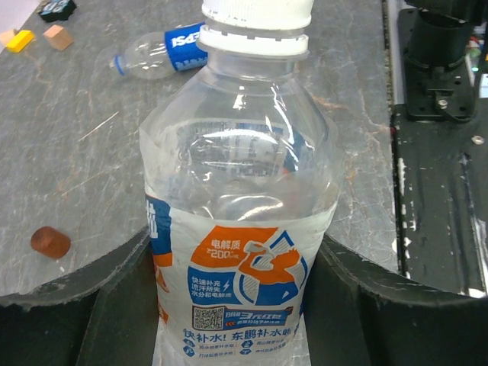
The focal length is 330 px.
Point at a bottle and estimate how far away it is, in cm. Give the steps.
Pixel: (150, 60)
Edge pixels: (154, 32), (163, 77)
Size in the image = √((163 − 154)² + (77 − 32)²) = 46 px
True size ≈ 6.2 cm
Distance from the camera = focal length × true size ÷ size in the image = 330 × 6.2 ÷ 46 = 44.5 cm
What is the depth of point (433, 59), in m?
0.376
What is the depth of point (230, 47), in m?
0.081
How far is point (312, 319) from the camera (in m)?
0.112
